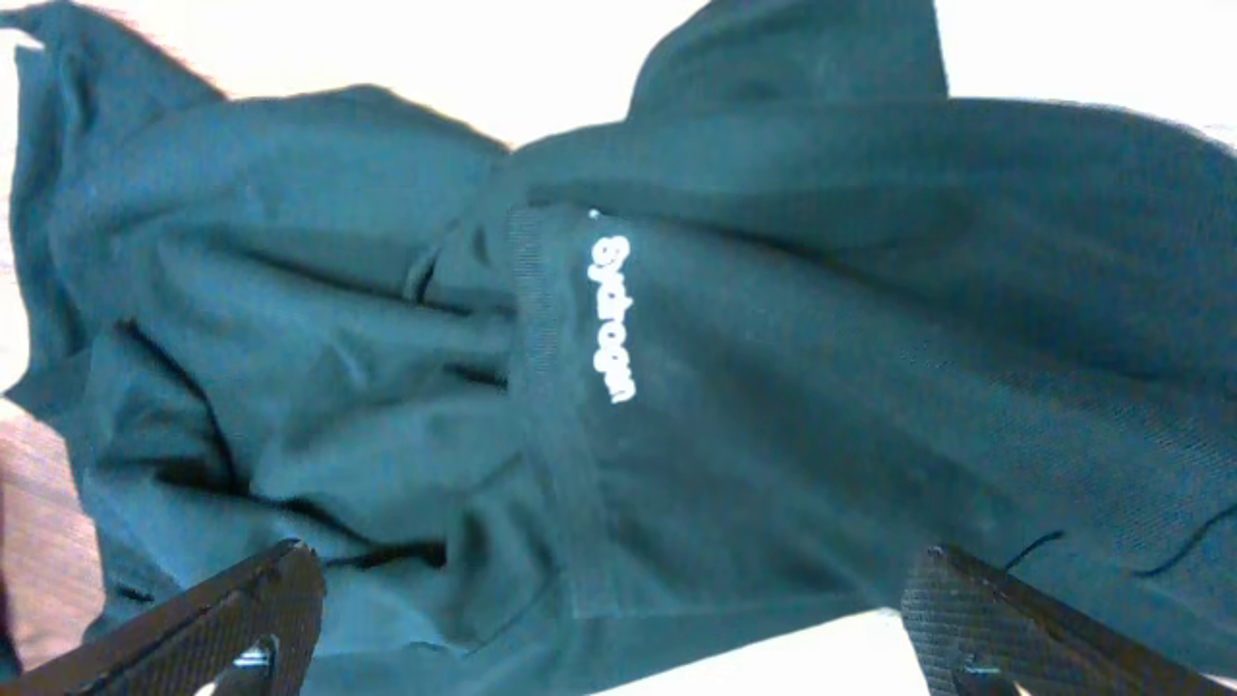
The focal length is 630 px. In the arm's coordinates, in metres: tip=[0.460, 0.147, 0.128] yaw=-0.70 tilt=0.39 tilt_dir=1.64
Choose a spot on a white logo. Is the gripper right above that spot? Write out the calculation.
White logo: pixel (611, 360)
Where the gripper would land: (708, 406)
Gap right in the picture ≈ -0.029 m
Gap up in the picture ≈ 0.015 m
Picture right, in the arm's axes = (cos(yaw), sin(yaw)) = (cos(-0.70), sin(-0.70)) = (0.765, -0.644)
Picture up, in the arm's axes = (-sin(yaw), cos(yaw)) = (0.644, 0.765)
Move = gap right × picture right + gap up × picture up = -0.029 × (0.765, -0.644) + 0.015 × (0.644, 0.765) = (-0.013, 0.030) m
Goal = tip + move = (0.460, 0.147) + (-0.013, 0.030) = (0.447, 0.177) m
Length of the move = √((-0.013)² + 0.030²) = 0.033 m
Lined up (within 0.02 m)? 0.033 ≥ 0.02, so no
